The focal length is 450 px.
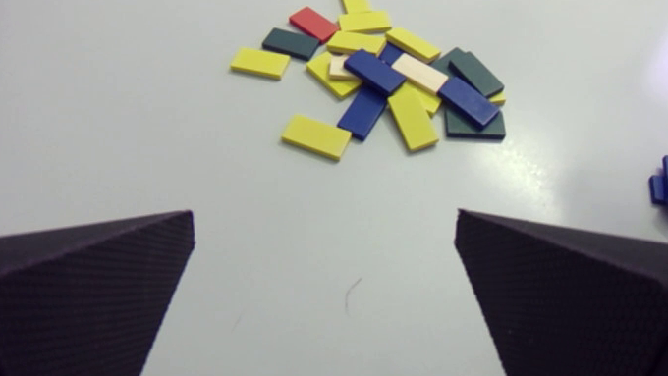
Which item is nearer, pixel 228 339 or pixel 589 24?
pixel 228 339

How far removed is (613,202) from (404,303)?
16.2 cm

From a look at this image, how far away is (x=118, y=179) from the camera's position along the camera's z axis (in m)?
0.285

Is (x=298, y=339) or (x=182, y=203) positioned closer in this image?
(x=298, y=339)

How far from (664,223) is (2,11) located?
2.229 ft

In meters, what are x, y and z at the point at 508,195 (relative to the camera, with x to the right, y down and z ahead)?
(0.112, 0.008, 0.274)

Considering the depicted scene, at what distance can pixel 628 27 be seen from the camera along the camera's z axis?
0.350 m

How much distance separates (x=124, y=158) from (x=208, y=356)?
15.2 cm

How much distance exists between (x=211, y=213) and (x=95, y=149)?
109 millimetres

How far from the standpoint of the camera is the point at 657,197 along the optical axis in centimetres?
25.9

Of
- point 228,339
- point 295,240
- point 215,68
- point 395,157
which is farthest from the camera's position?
point 215,68

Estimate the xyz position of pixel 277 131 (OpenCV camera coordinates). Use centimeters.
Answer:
(-3.8, -3.8, 30.1)

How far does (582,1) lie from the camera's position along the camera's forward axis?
1.209ft

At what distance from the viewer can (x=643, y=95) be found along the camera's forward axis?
0.309m

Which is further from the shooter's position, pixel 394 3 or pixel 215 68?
pixel 394 3

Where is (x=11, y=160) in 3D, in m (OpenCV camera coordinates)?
(-0.258, -0.010, 0.291)

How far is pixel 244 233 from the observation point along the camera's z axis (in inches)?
10.48

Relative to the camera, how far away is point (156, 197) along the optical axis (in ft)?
0.911

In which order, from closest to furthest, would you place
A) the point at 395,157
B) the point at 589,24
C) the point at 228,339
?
1. the point at 228,339
2. the point at 395,157
3. the point at 589,24

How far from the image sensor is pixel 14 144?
0.298 meters

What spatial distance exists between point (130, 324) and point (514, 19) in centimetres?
38.2

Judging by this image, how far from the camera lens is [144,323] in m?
0.085

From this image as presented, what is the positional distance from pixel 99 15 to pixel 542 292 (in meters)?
0.440
